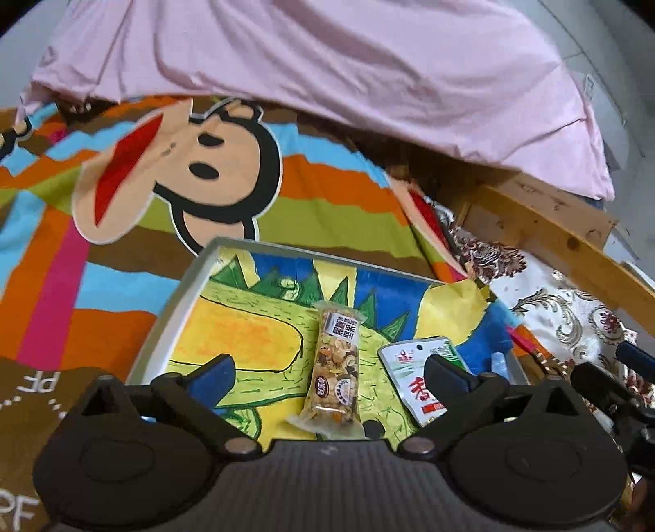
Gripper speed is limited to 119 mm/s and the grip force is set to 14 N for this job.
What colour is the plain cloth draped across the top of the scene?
Light pink
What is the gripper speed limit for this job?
The gripper speed limit is 119 mm/s.
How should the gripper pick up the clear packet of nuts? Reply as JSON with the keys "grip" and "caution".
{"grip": "close gently across the narrow sides of the packet near its middle", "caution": "avoid squeezing hard, so the contents are not crushed and the wrapper does not tear"}
checking depth order, the spot at pixel (430, 377) or the shallow grey-rimmed tray near (172, 310) nearer the camera? Reply in plain English.
Of the spot at pixel (430, 377) and the shallow grey-rimmed tray near (172, 310), the shallower in depth is the spot at pixel (430, 377).
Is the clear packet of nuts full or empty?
Full
